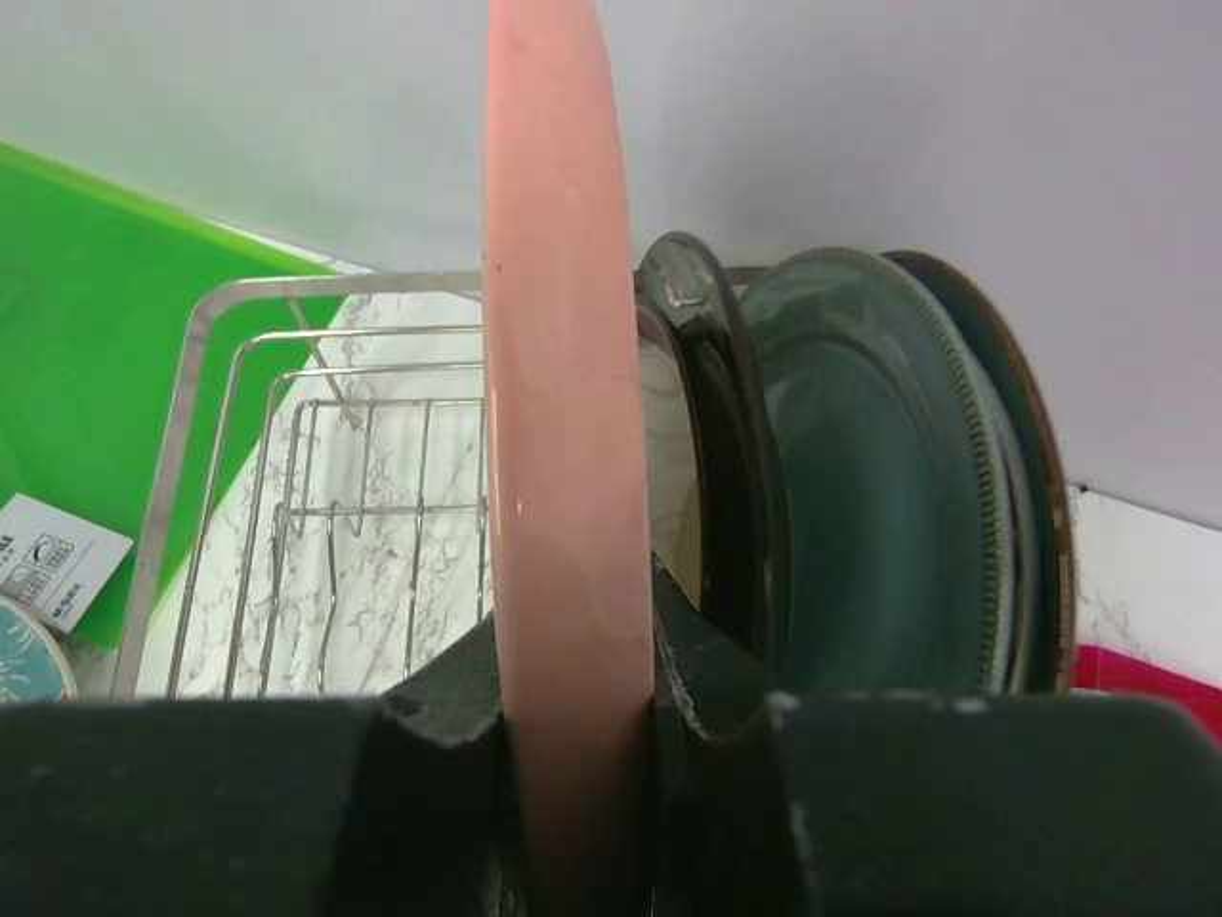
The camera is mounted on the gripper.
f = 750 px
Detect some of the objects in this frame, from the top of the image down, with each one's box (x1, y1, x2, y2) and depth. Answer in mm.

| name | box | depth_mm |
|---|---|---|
| green board | [0, 143, 330, 648] | 452 |
| black plate | [636, 233, 789, 661] | 173 |
| teal plate | [741, 248, 1012, 693] | 198 |
| teal plate | [886, 252, 1077, 692] | 193 |
| metal dish rack | [111, 271, 493, 699] | 397 |
| teal plate | [966, 353, 1029, 693] | 170 |
| white paper card | [0, 495, 132, 632] | 377 |
| red cloth | [1075, 646, 1222, 739] | 369 |

